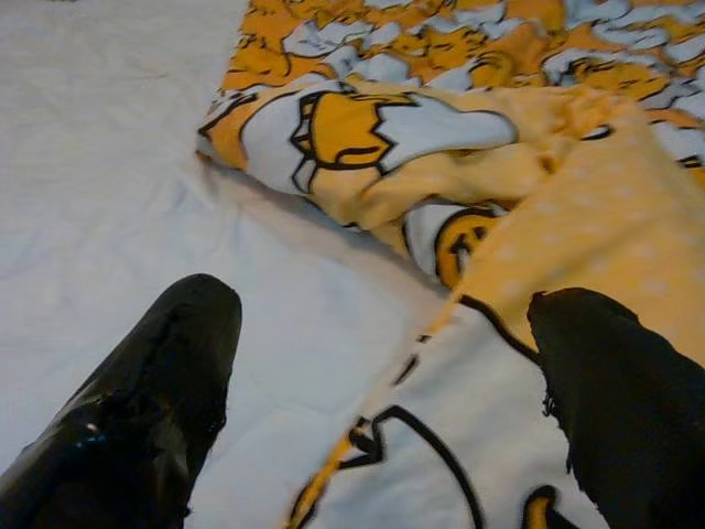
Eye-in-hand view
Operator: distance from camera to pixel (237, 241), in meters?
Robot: The camera is 0.357 m from pixel (237, 241).
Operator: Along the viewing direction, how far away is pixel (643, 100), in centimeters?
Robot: 50.4 cm or so.
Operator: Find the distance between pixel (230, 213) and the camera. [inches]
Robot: I'd estimate 15.2 in.
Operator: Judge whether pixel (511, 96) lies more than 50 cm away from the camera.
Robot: No
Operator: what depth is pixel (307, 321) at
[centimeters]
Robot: Estimated at 29.8 cm.
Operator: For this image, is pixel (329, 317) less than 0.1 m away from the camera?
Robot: No
